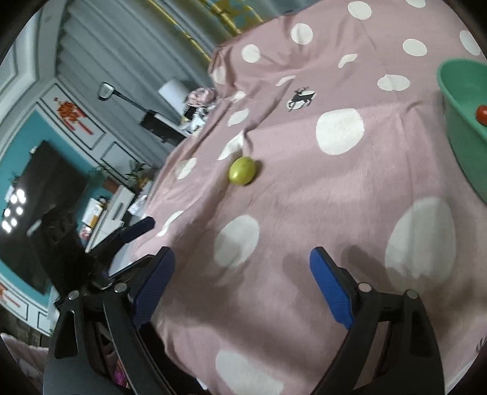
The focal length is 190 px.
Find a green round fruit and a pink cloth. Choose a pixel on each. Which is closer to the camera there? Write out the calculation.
Green round fruit: pixel (242, 170), depth ≈ 25.0 cm
Pink cloth: pixel (330, 92), depth ≈ 27.9 cm
Compare the depths: 25.0 < 27.9
Closer to the camera: green round fruit
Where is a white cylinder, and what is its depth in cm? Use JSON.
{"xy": [173, 91], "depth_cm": 100.9}
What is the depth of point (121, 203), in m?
1.727
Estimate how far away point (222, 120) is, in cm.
51.3
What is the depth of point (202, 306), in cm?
17.8
